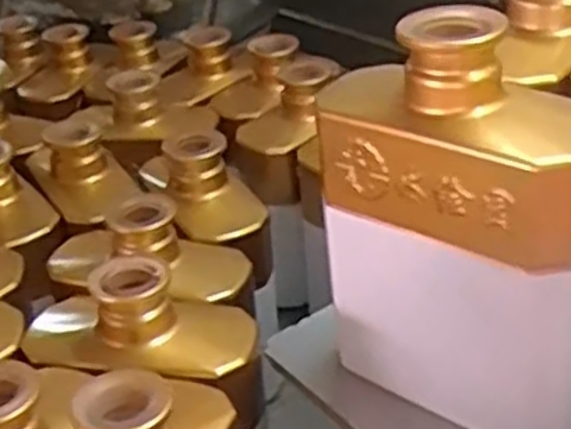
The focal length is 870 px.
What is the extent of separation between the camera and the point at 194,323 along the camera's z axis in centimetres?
41.6

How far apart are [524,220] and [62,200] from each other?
315 millimetres

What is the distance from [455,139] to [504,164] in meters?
0.028

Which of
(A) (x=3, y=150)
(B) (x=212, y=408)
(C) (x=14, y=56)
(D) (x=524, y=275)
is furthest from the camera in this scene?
(C) (x=14, y=56)

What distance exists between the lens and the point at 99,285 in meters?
0.396

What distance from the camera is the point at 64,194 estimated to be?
1.729 feet

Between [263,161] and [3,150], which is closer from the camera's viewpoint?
[3,150]

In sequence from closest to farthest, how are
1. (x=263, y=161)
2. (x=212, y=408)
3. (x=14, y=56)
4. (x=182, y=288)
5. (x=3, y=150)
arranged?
(x=212, y=408)
(x=182, y=288)
(x=3, y=150)
(x=263, y=161)
(x=14, y=56)

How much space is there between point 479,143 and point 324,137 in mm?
61

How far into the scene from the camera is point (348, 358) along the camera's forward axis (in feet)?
1.327

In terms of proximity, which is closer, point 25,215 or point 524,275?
point 524,275

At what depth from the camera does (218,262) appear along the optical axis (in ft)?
1.501

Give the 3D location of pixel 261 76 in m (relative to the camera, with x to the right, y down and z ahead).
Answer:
(-0.018, -0.102, 0.640)

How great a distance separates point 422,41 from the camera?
30.8 centimetres

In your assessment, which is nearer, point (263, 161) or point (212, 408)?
point (212, 408)

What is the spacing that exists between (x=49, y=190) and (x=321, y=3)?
1.445ft

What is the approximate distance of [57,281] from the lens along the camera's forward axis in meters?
0.456

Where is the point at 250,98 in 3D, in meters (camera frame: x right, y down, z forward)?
(-0.026, -0.088, 0.653)

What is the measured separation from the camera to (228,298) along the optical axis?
435 mm

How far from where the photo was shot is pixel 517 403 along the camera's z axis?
1.115ft

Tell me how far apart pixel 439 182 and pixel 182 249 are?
18.3 centimetres

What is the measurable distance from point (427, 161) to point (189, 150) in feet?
0.702

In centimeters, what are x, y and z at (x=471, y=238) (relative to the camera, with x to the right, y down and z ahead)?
(6.7, 0.8, 31.9)
